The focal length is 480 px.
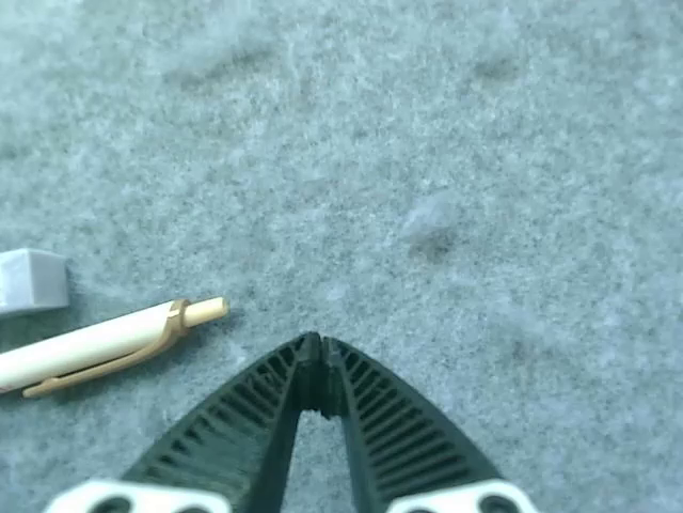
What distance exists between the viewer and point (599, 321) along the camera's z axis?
0.133 meters

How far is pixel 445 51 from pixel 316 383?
0.346 feet

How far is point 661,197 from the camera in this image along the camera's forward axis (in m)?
0.138

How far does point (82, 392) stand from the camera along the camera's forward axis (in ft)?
0.440

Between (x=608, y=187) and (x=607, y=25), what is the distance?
52mm

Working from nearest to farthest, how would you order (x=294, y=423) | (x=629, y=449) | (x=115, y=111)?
1. (x=294, y=423)
2. (x=629, y=449)
3. (x=115, y=111)

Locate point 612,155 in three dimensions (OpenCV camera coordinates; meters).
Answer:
(0.075, -0.030, 0.140)

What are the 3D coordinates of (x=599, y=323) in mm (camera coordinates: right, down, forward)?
(68, 18, 133)

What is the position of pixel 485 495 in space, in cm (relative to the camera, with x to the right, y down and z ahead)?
(2.0, 3.6, 7.3)

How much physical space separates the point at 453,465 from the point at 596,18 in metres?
0.139

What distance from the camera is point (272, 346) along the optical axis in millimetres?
134

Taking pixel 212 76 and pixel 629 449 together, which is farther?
pixel 212 76

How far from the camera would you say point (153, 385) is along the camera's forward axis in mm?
134

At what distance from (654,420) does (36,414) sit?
0.168m

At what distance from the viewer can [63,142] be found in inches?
5.78

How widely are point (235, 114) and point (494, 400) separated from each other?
112mm

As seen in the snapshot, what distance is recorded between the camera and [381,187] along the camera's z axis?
0.141 metres

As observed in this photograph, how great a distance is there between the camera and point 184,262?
139 mm

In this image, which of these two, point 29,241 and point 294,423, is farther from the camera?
point 29,241

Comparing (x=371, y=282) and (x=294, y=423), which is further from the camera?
(x=371, y=282)

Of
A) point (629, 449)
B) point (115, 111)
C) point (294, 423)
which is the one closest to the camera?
point (294, 423)

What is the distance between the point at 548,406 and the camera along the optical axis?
0.130 meters

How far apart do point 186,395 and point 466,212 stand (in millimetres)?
94
